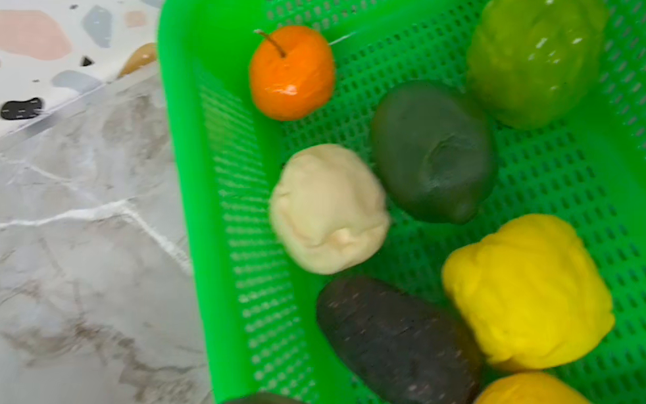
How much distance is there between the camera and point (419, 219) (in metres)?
0.261

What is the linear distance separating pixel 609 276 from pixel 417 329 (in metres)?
0.117

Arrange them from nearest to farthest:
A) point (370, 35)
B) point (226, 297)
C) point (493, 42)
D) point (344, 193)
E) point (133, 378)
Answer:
point (226, 297) < point (344, 193) < point (493, 42) < point (133, 378) < point (370, 35)

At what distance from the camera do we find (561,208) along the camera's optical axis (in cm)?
28.0

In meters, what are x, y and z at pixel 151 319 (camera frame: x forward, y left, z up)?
(0.310, 0.129, -0.082)

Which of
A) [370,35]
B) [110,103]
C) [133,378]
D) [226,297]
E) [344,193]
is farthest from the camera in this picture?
[110,103]

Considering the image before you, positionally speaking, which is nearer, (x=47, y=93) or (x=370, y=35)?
(x=370, y=35)

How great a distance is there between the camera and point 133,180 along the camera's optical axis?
36.1cm

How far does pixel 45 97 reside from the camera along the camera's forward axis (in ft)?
1.405

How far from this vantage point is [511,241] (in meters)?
0.215

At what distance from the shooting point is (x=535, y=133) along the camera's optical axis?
0.983 ft

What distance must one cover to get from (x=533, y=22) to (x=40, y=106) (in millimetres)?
439

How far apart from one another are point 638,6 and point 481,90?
0.077 m

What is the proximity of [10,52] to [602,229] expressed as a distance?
1.555 ft

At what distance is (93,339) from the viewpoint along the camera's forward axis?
314 millimetres

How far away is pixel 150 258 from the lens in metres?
0.330

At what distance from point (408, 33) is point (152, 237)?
0.793 ft

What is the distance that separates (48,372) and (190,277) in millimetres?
137

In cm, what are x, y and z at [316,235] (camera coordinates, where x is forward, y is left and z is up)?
(24.2, 0.5, -1.8)

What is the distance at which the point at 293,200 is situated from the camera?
246 millimetres

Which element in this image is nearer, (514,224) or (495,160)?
(514,224)

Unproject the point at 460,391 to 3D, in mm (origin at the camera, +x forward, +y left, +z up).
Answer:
(210, -62, -83)

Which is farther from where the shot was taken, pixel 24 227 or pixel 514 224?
pixel 24 227
